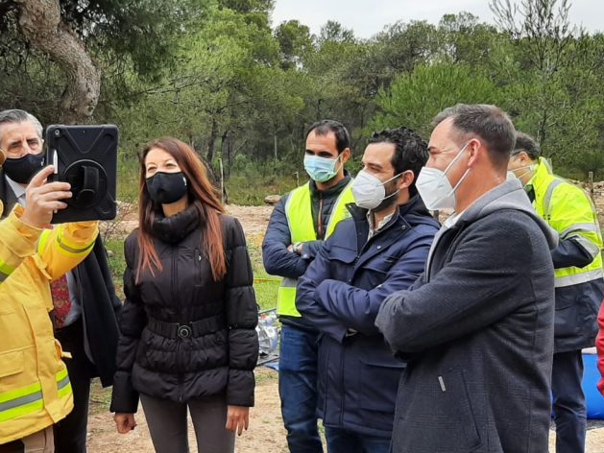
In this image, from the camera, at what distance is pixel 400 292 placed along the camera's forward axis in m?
2.09

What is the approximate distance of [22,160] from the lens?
2916 mm

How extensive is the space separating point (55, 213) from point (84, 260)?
3.06ft

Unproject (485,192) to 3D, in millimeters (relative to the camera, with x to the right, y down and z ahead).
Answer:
(537, -101, 2064)

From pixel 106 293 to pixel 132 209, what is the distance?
968 cm

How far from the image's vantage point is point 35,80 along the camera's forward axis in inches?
451

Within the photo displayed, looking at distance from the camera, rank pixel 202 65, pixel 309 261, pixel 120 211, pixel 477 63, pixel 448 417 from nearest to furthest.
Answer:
pixel 448 417
pixel 309 261
pixel 120 211
pixel 202 65
pixel 477 63

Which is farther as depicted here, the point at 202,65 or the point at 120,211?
the point at 202,65

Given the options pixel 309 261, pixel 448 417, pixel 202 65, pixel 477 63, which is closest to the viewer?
pixel 448 417

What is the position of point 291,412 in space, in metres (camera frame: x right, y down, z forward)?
(-0.06, 0.95, 3.48)

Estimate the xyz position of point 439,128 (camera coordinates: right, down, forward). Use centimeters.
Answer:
(42, -31, 216)

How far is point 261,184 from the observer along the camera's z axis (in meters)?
32.5

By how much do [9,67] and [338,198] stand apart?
944 cm

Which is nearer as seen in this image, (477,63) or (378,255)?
(378,255)

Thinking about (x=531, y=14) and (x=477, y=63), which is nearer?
(x=531, y=14)

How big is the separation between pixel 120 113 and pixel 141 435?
9460 millimetres

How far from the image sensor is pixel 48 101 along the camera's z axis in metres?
10.9

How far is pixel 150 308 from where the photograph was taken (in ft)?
9.21

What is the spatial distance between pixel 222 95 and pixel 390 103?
711 centimetres

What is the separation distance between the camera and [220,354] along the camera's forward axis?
2774 mm

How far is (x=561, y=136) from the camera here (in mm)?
21004

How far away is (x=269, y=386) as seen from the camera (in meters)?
5.91

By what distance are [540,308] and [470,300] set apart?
21cm
